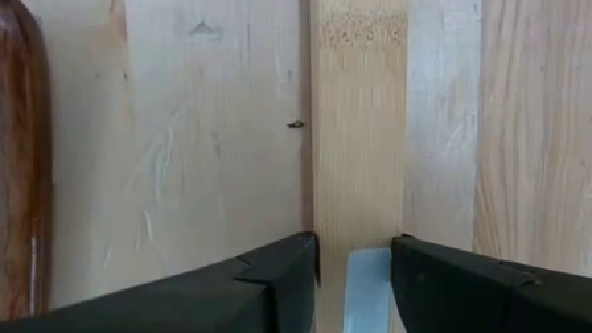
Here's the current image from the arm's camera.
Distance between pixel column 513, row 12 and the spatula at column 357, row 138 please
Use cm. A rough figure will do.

5 centimeters

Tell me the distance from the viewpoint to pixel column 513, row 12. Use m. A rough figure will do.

0.11 meters

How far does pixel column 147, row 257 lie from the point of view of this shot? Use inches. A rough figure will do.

4 inches

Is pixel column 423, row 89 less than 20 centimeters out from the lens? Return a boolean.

true

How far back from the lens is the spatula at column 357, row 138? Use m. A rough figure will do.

0.10 meters

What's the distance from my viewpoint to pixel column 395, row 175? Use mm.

102 millimeters

